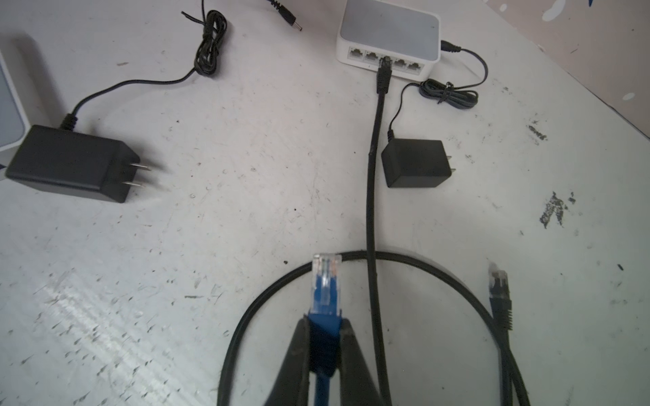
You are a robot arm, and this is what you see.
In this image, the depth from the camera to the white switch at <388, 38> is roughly 226 mm.
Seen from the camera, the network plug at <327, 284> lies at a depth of 91 mm.
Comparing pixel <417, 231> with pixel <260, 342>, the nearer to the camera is pixel <260, 342>.
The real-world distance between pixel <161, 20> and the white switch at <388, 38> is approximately 215 mm.
